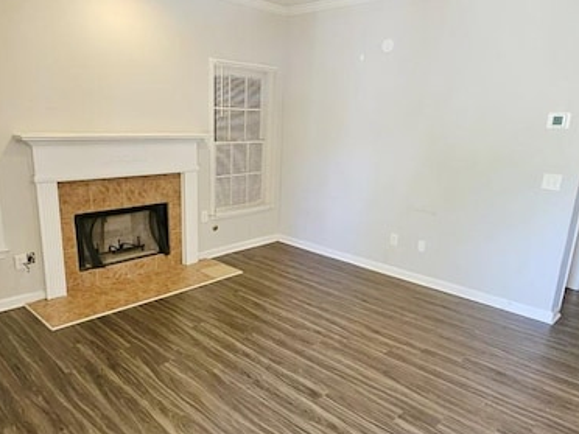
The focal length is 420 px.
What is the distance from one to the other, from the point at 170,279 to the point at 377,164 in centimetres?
248

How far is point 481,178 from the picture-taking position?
388 cm

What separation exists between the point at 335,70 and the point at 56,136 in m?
2.96

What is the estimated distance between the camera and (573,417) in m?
2.51

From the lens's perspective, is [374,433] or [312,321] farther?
[312,321]

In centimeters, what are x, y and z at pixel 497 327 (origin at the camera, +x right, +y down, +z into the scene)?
(169, 91, 353)

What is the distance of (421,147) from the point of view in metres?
4.24

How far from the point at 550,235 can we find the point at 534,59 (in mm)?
1421

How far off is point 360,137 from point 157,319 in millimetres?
2843

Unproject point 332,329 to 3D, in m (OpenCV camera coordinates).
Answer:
(0.33, 0.89, 3.35)

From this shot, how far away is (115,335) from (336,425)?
174 centimetres

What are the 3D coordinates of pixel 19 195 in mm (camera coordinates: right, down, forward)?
(-2169, -173, 3268)

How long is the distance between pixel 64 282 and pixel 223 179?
2042 millimetres

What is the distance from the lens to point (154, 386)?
251cm

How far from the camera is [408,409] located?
8.10 ft

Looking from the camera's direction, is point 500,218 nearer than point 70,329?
No

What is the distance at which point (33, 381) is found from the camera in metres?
2.47

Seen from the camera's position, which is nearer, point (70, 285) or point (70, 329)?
point (70, 329)

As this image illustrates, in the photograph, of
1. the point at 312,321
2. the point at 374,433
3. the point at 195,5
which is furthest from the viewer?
the point at 195,5

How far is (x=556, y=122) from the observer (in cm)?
344

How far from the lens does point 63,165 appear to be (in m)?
3.40

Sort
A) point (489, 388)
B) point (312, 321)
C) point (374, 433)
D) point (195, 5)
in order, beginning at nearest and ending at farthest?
point (374, 433) < point (489, 388) < point (312, 321) < point (195, 5)

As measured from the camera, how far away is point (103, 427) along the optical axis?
7.09 feet
